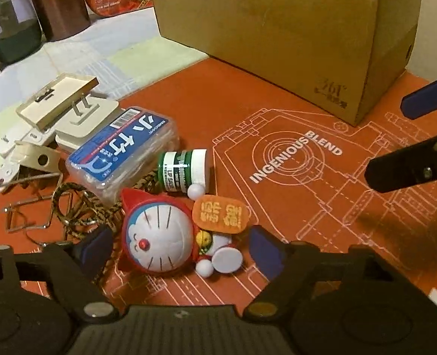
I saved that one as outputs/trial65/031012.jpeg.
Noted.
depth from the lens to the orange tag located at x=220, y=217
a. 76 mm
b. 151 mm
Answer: b.
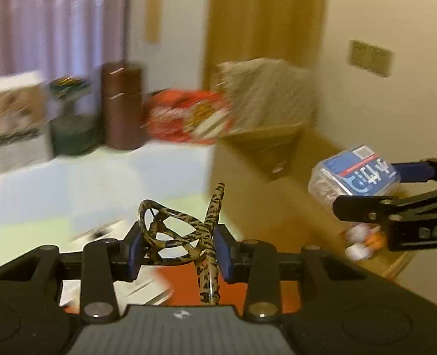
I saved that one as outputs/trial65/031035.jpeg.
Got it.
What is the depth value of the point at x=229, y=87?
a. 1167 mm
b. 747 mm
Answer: b.
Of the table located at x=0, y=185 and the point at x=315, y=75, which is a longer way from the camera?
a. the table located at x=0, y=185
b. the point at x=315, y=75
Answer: b.
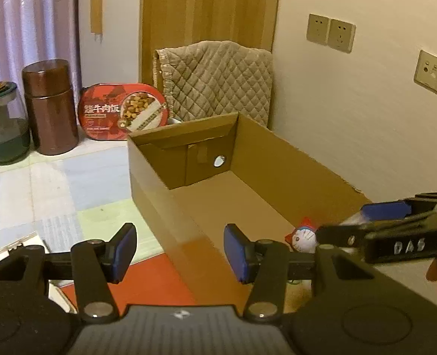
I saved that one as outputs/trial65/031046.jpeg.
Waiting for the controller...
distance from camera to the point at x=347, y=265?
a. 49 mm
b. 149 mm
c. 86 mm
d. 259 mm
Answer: c.
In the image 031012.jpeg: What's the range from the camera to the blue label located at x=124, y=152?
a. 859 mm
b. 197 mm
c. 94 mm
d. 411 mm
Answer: b.
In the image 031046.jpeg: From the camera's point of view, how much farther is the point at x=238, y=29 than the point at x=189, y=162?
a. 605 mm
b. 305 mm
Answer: b.
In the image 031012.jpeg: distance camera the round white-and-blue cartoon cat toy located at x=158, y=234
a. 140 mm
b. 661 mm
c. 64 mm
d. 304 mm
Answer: a.
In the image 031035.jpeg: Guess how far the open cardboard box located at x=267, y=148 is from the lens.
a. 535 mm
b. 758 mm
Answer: a.
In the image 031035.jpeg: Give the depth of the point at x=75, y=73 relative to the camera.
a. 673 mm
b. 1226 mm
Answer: b.
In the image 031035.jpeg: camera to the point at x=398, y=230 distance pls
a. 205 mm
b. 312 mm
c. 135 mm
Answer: c.
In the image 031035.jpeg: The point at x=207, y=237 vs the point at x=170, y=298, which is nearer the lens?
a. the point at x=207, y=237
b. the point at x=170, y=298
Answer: a.
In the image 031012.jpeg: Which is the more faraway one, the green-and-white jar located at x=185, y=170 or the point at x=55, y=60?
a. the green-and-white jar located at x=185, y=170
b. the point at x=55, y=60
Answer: b.
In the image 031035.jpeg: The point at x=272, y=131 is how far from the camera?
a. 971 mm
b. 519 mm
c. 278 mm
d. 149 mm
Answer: b.
